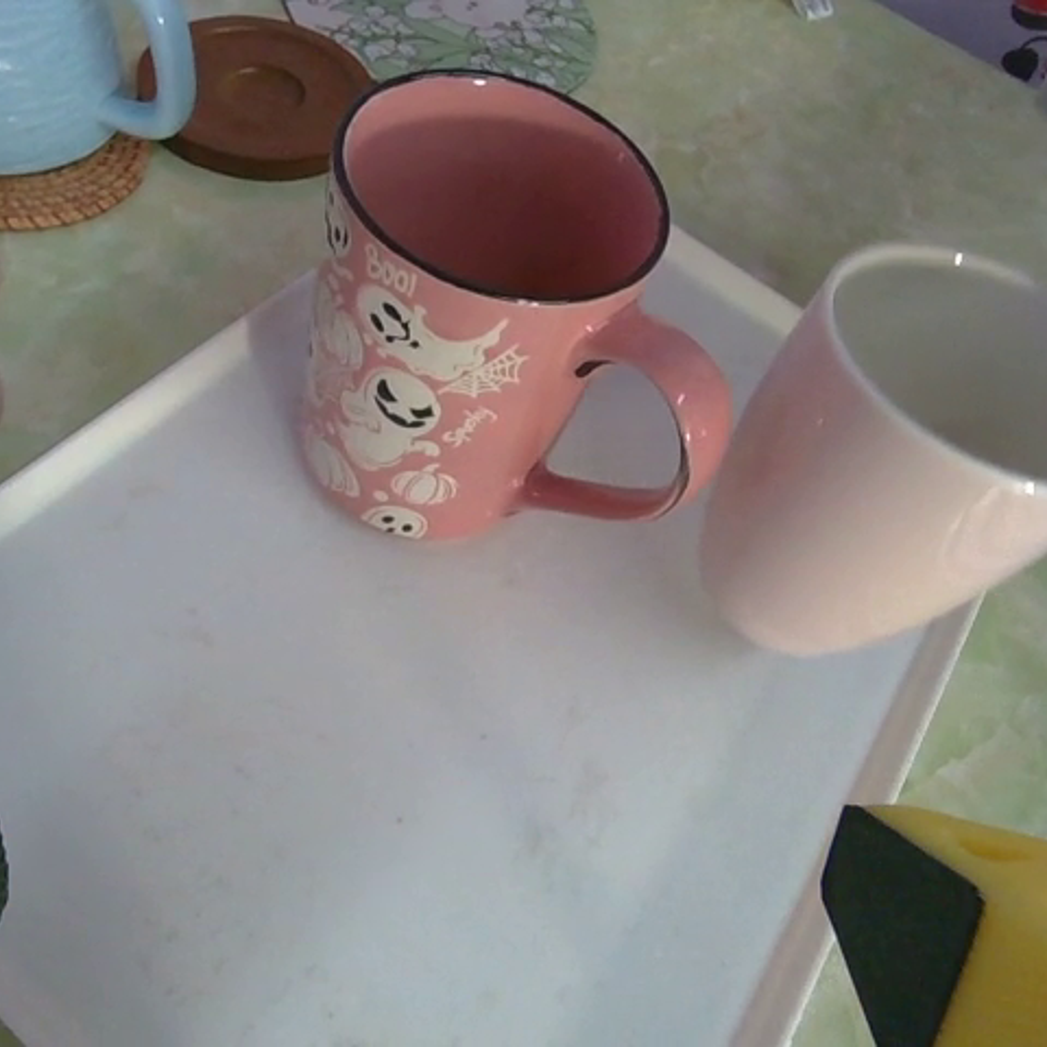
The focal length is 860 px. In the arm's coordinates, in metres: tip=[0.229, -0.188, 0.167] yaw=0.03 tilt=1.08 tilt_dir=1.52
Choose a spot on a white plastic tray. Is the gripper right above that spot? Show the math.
White plastic tray: pixel (251, 829)
Spot straight below the gripper: (318, 943)
Offset right in the picture ≈ -0.020 m
Offset up in the picture ≈ 0.028 m
Picture right, in the arm's axes = (cos(yaw), sin(yaw)) = (cos(0.03), sin(0.03)) = (1.000, 0.030)
Picture up, in the arm's axes = (-sin(yaw), cos(yaw)) = (-0.030, 1.000)
Move = offset right × picture right + offset up × picture up = -0.020 × (1.000, 0.030) + 0.028 × (-0.030, 1.000) = (-0.021, 0.027) m
Goal = tip + move = (0.229, -0.188) + (-0.021, 0.027) = (0.208, -0.161) m
Distance to move = √((-0.021)² + 0.027²) = 0.034 m
Lined up (within 0.02 m)? 0.034 ≥ 0.02, so no
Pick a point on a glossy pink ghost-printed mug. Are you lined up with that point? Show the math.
Glossy pink ghost-printed mug: pixel (467, 306)
Spot straight below the gripper: (318, 943)
Offset right in the picture ≈ 0.018 m
Offset up in the picture ≈ 0.121 m
Picture right, in the arm's axes = (cos(yaw), sin(yaw)) = (cos(0.03), sin(0.03)) = (1.000, 0.030)
Picture up, in the arm's axes = (-sin(yaw), cos(yaw)) = (-0.030, 1.000)
Move = offset right × picture right + offset up × picture up = 0.018 × (1.000, 0.030) + 0.121 × (-0.030, 1.000) = (0.014, 0.122) m
Goal = tip + move = (0.229, -0.188) + (0.014, 0.122) = (0.243, -0.066) m
Distance to move = √(0.014² + 0.122²) = 0.123 m
Lined up (within 0.02 m)? 0.123 ≥ 0.02, so no
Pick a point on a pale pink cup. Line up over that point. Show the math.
Pale pink cup: pixel (893, 483)
Spot straight below the gripper: (318, 943)
Offset right in the picture ≈ 0.114 m
Offset up in the picture ≈ 0.085 m
Picture right, in the arm's axes = (cos(yaw), sin(yaw)) = (cos(0.03), sin(0.03)) = (1.000, 0.030)
Picture up, in the arm's axes = (-sin(yaw), cos(yaw)) = (-0.030, 1.000)
Move = offset right × picture right + offset up × picture up = 0.114 × (1.000, 0.030) + 0.085 × (-0.030, 1.000) = (0.111, 0.088) m
Goal = tip + move = (0.229, -0.188) + (0.111, 0.088) = (0.340, -0.100) m
Distance to move = √(0.111² + 0.088²) = 0.142 m
Already lined up (within 0.02 m)? 0.142 ≥ 0.02, so no
